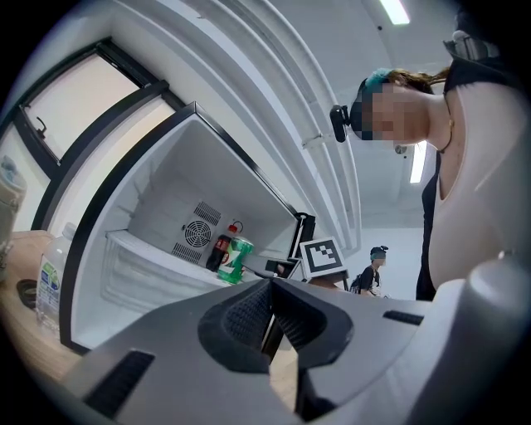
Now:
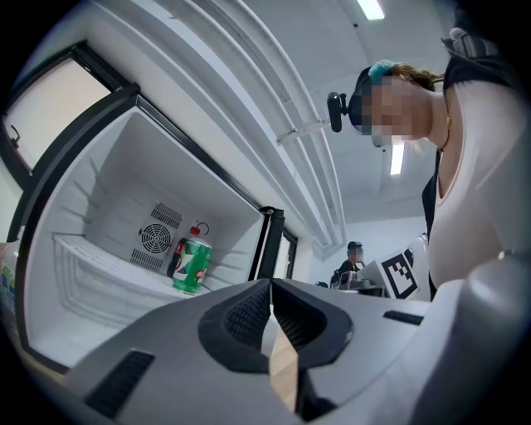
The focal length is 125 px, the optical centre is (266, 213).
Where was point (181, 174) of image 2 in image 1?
[231, 180]
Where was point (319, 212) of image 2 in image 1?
[337, 216]
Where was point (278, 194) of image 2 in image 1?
[300, 197]
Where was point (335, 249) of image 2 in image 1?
[349, 253]
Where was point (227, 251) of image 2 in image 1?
[263, 249]
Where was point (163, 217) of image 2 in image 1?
[205, 215]
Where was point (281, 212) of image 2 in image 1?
[313, 218]
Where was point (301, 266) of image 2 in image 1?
hidden
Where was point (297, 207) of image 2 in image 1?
[316, 210]
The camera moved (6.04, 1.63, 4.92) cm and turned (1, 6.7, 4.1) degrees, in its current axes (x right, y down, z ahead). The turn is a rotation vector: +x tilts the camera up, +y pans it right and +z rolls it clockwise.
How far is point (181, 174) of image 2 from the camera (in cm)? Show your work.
In image 1: (231, 180)
Lens distortion: too large to triangulate
Depth by eye ≈ 23.9 cm
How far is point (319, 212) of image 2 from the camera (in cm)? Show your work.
In image 1: (337, 216)
Lens distortion: too large to triangulate
Depth by eye ≈ 168.9 cm
